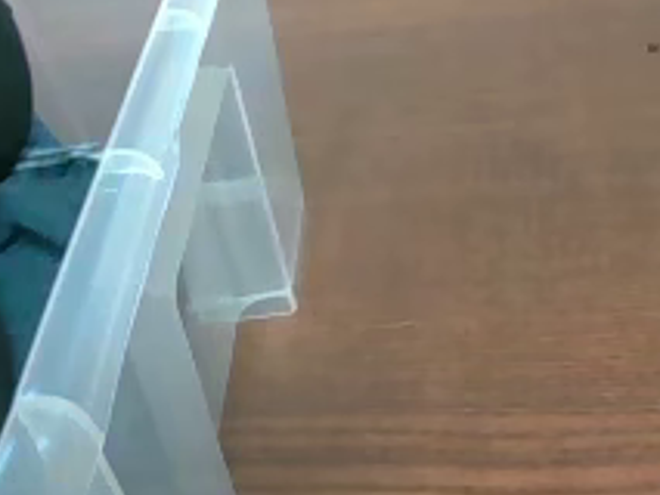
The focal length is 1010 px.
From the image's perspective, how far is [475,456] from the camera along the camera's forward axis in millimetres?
284

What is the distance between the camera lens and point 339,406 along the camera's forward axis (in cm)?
31.1

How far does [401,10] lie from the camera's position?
1.630 feet

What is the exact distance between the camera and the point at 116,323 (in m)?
0.170

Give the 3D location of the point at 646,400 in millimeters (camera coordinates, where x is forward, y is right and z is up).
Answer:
(286, 93, -45)

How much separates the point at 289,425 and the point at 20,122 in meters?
0.122

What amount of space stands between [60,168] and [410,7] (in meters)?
0.233

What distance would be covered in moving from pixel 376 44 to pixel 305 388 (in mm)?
213

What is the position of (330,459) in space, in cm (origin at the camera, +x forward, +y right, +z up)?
(29.6, 0.1, -6.3)

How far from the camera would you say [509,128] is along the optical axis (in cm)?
40.3

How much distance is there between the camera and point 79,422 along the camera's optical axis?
154 millimetres

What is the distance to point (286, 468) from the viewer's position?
29.7 centimetres

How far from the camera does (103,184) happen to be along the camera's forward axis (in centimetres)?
20.1

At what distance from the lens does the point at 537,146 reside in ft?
1.279

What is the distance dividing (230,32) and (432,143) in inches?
5.90

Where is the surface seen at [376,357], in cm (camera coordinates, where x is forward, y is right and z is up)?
(32.4, 1.6, -3.6)
